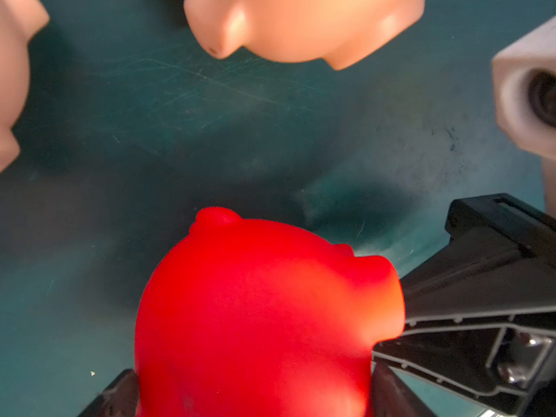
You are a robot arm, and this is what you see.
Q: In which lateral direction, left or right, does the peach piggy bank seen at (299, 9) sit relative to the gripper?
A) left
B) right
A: B
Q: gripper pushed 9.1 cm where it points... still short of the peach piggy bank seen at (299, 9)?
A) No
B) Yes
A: A
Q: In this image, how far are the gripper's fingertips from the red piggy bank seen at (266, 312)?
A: 0.8 in.
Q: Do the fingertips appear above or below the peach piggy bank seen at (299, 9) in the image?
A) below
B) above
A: A
